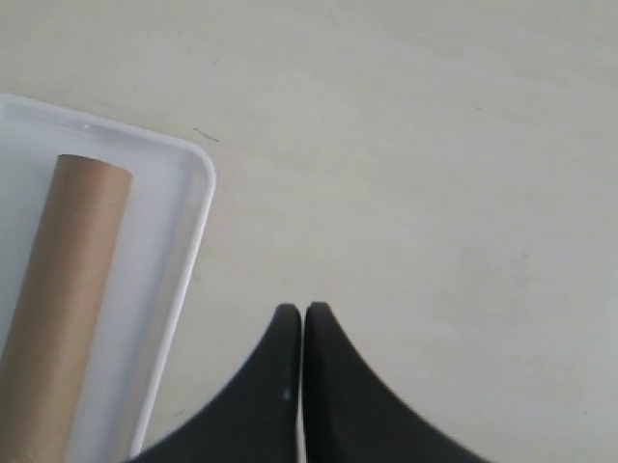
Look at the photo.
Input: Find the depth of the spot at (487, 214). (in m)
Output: 0.404 metres
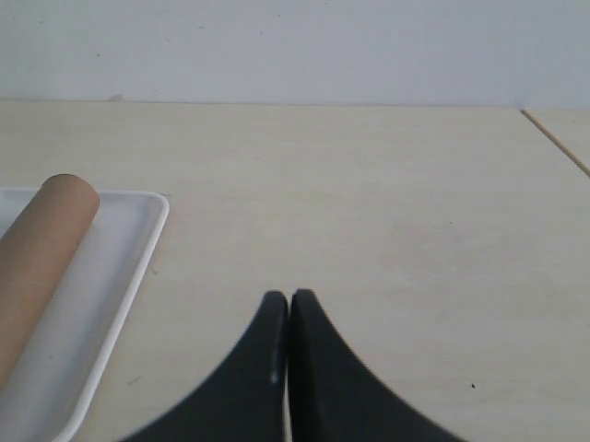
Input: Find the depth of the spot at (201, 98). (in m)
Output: 0.654 metres
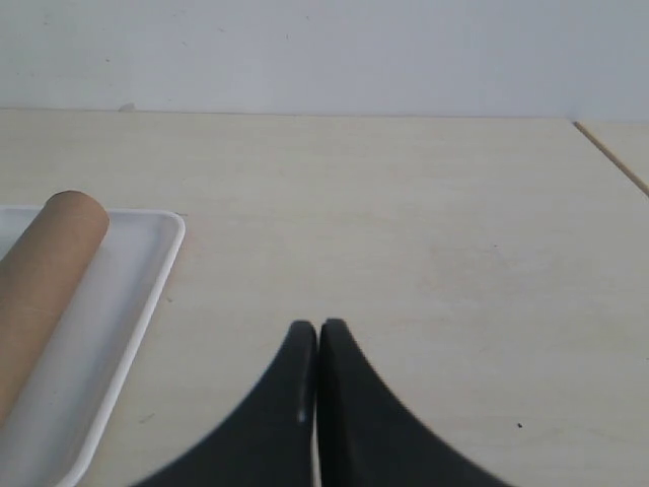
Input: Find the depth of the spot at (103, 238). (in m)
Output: 0.409 metres
